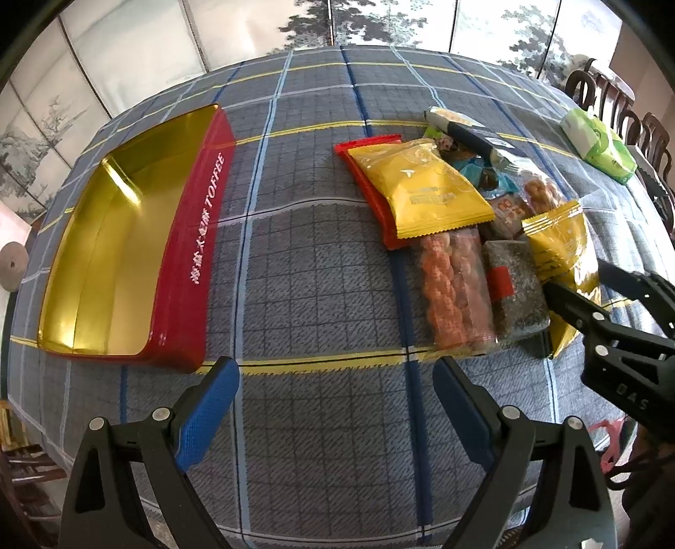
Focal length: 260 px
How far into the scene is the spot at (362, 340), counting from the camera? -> 0.143 m.
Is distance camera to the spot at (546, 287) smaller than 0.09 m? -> Nope.
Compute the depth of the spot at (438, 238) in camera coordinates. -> 0.143 m.
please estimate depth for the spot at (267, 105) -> 0.257 m.
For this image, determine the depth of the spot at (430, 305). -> 0.137 m.
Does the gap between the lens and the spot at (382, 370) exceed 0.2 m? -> Nope.
